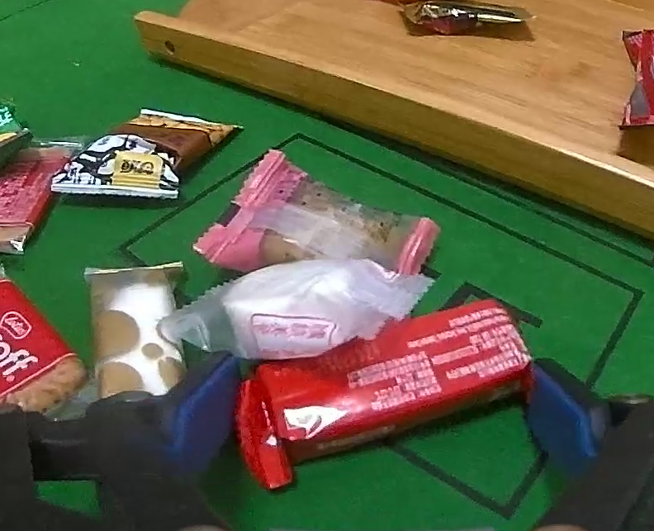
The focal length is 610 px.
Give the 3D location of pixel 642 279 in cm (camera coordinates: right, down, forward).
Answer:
(10.9, 0.6, 19.4)

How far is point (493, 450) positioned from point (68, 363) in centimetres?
12.2

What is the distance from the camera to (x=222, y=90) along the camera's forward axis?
299 millimetres

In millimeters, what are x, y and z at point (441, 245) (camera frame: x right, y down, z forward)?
(40, -7, 213)

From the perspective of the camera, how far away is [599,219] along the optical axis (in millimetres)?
214

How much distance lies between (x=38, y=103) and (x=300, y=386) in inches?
10.06

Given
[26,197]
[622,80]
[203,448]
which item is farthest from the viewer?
[622,80]

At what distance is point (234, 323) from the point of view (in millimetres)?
138

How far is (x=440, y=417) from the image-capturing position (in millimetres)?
152

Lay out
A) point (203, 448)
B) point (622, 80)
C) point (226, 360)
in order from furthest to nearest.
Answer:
point (622, 80)
point (226, 360)
point (203, 448)

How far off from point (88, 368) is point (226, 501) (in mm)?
65

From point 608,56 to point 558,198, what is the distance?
0.456 feet

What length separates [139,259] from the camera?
212mm

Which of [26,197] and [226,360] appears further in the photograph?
[26,197]

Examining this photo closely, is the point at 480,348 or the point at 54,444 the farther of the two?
the point at 480,348

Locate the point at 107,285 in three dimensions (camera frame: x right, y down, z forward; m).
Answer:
(-0.070, 0.007, 0.188)

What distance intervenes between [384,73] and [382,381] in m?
0.192

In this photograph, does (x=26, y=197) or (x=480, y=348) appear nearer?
(x=480, y=348)

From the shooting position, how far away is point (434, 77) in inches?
11.15

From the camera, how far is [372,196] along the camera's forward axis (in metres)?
0.233

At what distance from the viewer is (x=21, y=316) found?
7.16 inches

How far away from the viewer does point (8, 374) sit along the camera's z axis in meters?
0.165

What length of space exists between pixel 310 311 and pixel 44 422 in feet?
0.216
